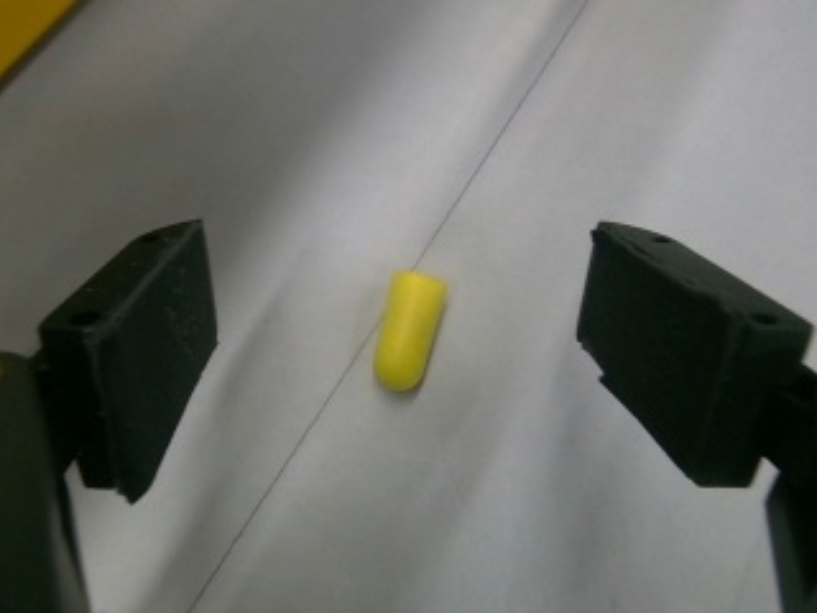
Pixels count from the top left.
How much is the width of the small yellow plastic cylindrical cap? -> 0.5 in
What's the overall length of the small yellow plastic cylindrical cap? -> 1.0 in
